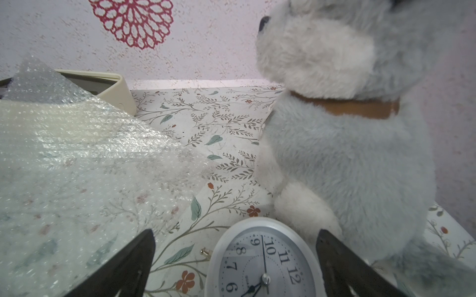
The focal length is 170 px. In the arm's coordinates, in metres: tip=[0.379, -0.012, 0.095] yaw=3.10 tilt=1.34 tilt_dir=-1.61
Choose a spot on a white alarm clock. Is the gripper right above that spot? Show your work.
White alarm clock: at (263, 262)
Where the gripper would land: (237, 268)
Offset right in the image ≈ 0.020 m
Offset up in the image ≈ 0.004 m
Image right, in the arm's axes = (cos(yaw), sin(yaw)) = (cos(3.10), sin(3.10)) = (-0.999, 0.042)
Image up, in the arm's axes = (-sin(yaw), cos(yaw)) = (-0.042, -0.999)
Move = offset right × image right + offset up × image up = 0.020 × (-0.999, 0.042) + 0.004 × (-0.042, -0.999) = (-0.020, -0.003) m
Goal = tip + move = (0.379, -0.012) + (-0.020, -0.003) = (0.359, -0.015) m
Distance to move = √((-0.020)² + (-0.003)²) = 0.02022 m
Lined up (within 0.02 m)? 0.02022 ≥ 0.02, so no
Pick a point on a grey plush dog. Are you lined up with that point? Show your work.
Grey plush dog: at (346, 166)
Where the gripper would land: (237, 268)
Offset right in the image ≈ 0.075 m
Offset up in the image ≈ 0.039 m
Image right, in the arm's axes = (cos(yaw), sin(yaw)) = (cos(3.10), sin(3.10)) = (-0.999, 0.042)
Image up, in the arm's axes = (-sin(yaw), cos(yaw)) = (-0.042, -0.999)
Move = offset right × image right + offset up × image up = 0.075 × (-0.999, 0.042) + 0.039 × (-0.042, -0.999) = (-0.077, -0.036) m
Goal = tip + move = (0.379, -0.012) + (-0.077, -0.036) = (0.302, -0.048) m
Distance to move = √((-0.077)² + (-0.036)²) = 0.085 m
Lined up (within 0.02 m)? 0.085 ≥ 0.02, so no
